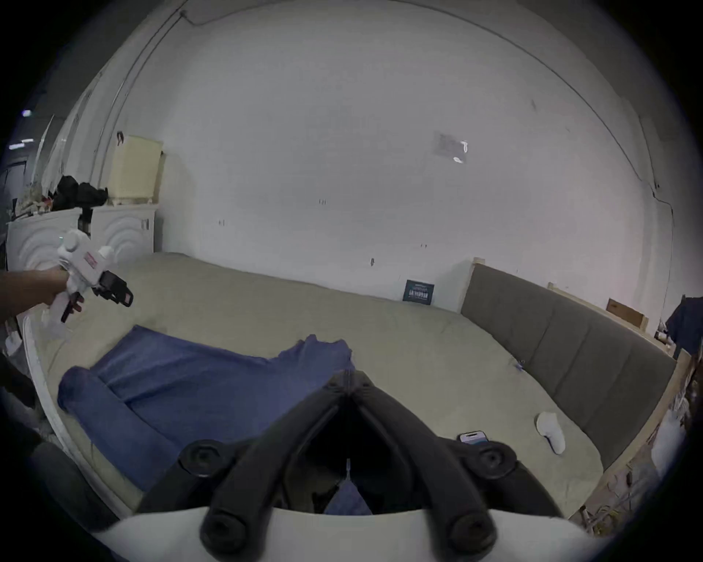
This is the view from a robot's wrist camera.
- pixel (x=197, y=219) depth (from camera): 112.5 cm.
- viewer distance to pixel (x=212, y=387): 31.9 cm.
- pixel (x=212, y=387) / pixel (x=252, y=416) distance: 10.9 cm.
